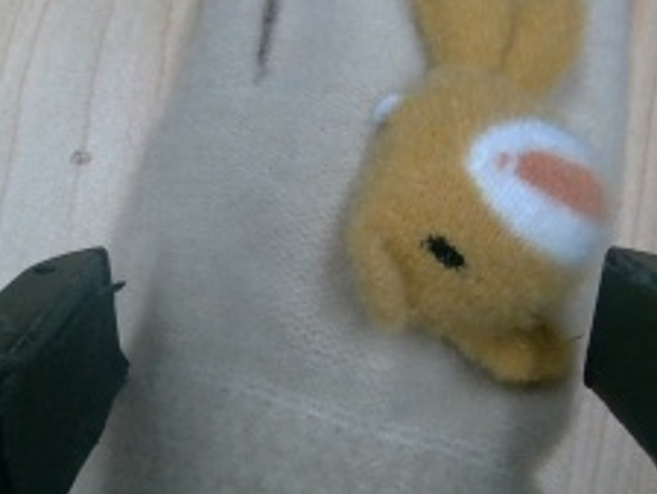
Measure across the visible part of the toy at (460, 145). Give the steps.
Real size ≈ 3.1 cm
Opposite edges: (379, 127), (593, 177)
Apparent size = √((593 − 379)² + (177 − 127)²) = 220 px
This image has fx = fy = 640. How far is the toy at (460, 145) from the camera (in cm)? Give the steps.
Distance from the camera = focal length × real size ÷ apparent size = 640 × 3.1 ÷ 220 = 9.0 cm
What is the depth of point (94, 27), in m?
0.151
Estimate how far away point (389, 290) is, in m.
0.089
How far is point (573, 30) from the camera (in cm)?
11.1
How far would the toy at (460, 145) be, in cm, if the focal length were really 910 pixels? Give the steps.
Distance from the camera = focal length × real size ÷ apparent size = 910 × 3.1 ÷ 220 = 12.8 cm
